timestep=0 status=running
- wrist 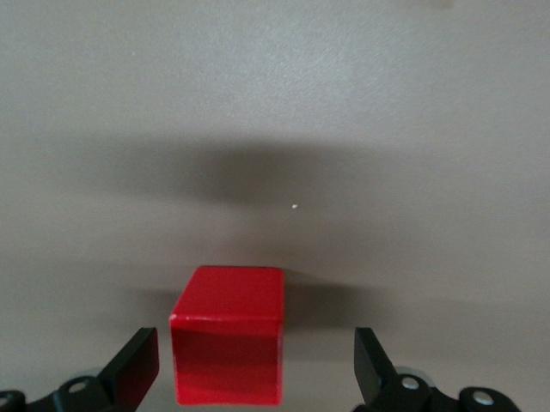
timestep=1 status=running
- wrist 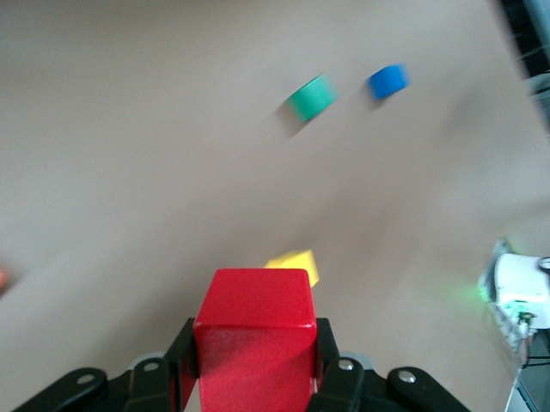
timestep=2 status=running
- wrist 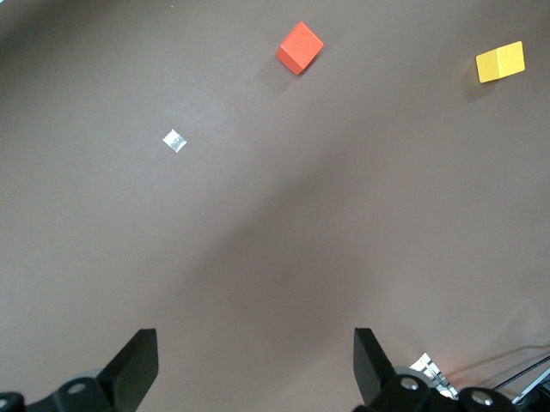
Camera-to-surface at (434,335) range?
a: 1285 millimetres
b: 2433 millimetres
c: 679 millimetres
c
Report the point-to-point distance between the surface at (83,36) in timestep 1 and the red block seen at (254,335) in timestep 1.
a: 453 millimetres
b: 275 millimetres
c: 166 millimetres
a
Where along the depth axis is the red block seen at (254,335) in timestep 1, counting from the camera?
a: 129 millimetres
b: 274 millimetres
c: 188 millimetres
a
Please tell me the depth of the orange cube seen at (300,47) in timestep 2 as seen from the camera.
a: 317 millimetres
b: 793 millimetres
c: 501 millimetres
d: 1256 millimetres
c
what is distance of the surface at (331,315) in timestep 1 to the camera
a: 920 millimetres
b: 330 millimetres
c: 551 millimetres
c
